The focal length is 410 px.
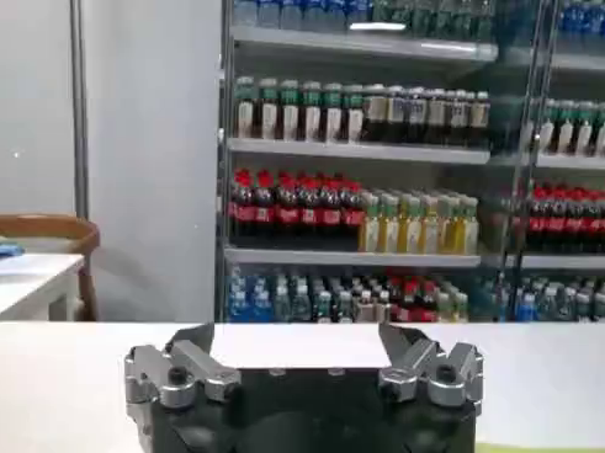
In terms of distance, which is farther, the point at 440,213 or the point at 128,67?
the point at 128,67

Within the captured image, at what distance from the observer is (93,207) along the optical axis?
1774mm

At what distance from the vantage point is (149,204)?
180.2 centimetres

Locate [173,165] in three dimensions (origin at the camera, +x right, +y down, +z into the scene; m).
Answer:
(-0.580, -0.273, 1.786)

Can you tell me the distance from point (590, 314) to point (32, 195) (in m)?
2.347

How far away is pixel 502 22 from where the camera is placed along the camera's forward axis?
1.404 meters

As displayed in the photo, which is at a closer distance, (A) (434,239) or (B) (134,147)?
(A) (434,239)

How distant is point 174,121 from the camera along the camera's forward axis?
1760mm

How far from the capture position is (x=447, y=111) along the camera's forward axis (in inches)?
55.43

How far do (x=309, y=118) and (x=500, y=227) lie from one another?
0.725 m

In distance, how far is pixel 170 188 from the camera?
179.9 centimetres

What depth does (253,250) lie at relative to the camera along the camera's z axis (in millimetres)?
1311

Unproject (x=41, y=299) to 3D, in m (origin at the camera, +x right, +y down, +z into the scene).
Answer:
(-0.499, 0.140, 0.738)

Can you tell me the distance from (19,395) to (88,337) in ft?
0.439

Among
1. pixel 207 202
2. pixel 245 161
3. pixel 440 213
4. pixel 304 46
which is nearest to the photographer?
pixel 304 46

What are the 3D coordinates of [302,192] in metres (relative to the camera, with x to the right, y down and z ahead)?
(-0.003, -0.112, 1.356)

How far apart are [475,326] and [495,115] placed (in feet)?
3.300

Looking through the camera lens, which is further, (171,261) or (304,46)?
(171,261)

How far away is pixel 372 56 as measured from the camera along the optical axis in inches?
55.08

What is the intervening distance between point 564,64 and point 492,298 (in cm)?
83.4

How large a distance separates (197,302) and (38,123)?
105.8 centimetres

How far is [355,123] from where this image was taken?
53.33 inches

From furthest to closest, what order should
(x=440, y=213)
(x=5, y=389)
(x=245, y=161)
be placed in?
1. (x=245, y=161)
2. (x=440, y=213)
3. (x=5, y=389)
